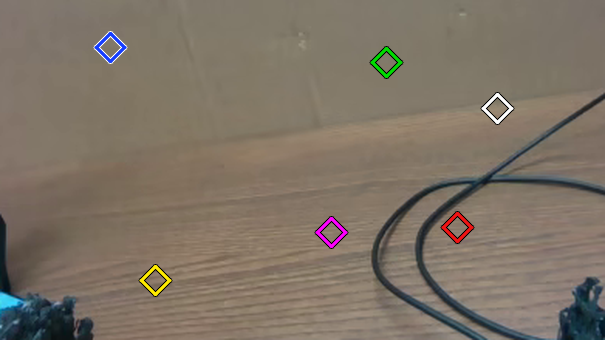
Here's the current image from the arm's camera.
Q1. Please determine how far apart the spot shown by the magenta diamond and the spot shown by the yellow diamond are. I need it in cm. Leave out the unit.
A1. 16.0

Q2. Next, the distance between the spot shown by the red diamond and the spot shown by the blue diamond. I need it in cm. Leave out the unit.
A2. 51.6

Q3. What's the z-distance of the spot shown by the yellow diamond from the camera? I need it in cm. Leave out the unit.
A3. 45.0

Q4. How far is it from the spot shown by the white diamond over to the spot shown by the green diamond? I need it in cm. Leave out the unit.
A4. 14.1

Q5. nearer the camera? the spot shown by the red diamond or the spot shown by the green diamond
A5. spot shown by the red diamond

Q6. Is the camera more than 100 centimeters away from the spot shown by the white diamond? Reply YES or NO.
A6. NO

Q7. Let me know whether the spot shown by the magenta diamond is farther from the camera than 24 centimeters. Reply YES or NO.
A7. YES

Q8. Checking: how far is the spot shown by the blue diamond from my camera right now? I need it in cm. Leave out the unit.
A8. 67.7

